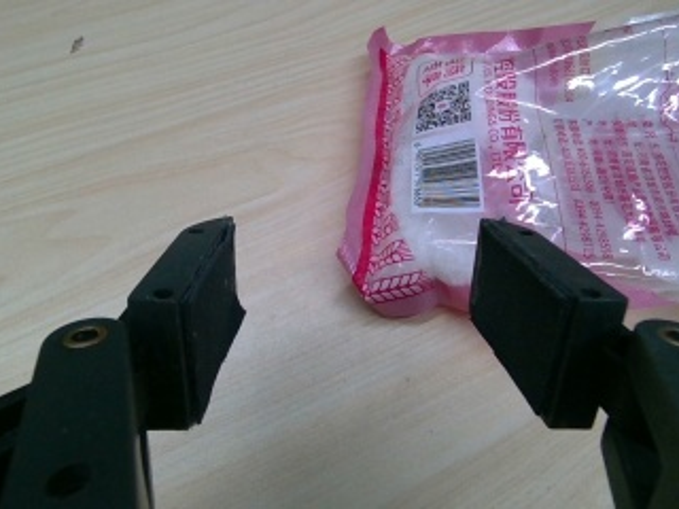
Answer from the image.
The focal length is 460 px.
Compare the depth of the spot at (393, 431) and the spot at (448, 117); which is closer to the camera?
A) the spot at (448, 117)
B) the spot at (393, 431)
B) the spot at (393, 431)
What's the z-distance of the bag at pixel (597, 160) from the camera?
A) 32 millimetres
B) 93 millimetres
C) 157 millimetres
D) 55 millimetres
C) 157 millimetres
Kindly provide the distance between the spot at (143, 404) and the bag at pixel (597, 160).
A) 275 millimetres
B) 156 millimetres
B) 156 millimetres
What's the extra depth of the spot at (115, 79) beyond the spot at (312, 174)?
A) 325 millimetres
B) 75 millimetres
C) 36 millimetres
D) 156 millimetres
C) 36 millimetres
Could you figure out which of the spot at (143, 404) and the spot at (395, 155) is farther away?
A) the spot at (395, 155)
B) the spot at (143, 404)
A) the spot at (395, 155)
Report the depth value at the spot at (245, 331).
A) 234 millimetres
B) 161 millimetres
B) 161 millimetres
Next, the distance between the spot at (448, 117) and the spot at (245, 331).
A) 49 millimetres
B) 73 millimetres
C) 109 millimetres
C) 109 millimetres
